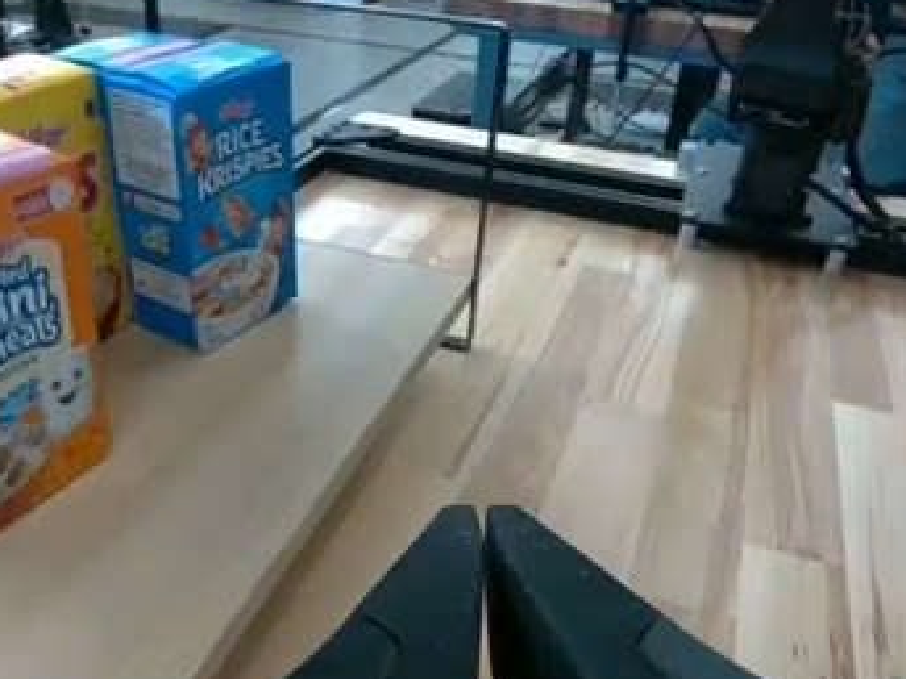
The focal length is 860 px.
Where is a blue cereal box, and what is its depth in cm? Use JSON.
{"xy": [201, 101], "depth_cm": 34.9}
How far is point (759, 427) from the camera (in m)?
0.460
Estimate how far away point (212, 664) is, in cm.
26.7
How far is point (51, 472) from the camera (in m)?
0.312
